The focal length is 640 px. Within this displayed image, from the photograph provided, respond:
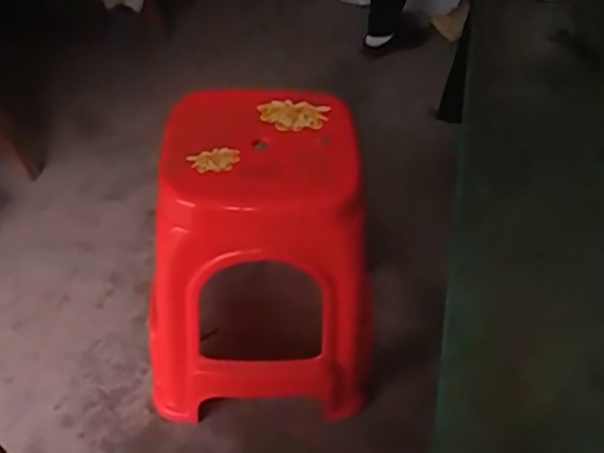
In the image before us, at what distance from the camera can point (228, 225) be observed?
856mm

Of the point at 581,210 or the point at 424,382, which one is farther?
the point at 424,382

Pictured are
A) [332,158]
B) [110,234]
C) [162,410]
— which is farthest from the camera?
[110,234]

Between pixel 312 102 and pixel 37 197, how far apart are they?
2.926ft

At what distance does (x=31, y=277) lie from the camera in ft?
4.464

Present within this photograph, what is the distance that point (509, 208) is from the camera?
1029 mm

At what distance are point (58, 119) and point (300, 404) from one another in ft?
3.768

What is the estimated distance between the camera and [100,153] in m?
1.670

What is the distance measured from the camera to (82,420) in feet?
3.661

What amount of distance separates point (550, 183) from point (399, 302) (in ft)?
1.404

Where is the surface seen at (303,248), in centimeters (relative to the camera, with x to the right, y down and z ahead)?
(0.2, 2.8, 82.8)

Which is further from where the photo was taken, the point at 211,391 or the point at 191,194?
the point at 211,391

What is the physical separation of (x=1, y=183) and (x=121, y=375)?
2.074 feet

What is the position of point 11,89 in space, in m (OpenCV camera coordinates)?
(-0.822, -0.389, 1.806)

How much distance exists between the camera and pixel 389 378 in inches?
47.18

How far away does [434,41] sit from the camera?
1646mm

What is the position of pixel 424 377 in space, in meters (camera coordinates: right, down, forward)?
(0.224, 0.274, 1.161)

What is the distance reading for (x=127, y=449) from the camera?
1070mm

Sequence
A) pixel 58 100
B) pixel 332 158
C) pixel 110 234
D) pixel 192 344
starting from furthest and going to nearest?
1. pixel 58 100
2. pixel 110 234
3. pixel 192 344
4. pixel 332 158

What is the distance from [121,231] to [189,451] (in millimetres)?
558

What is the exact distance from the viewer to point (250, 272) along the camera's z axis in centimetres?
128.9

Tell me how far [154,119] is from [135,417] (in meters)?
0.867

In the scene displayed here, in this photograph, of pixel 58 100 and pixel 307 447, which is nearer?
pixel 307 447
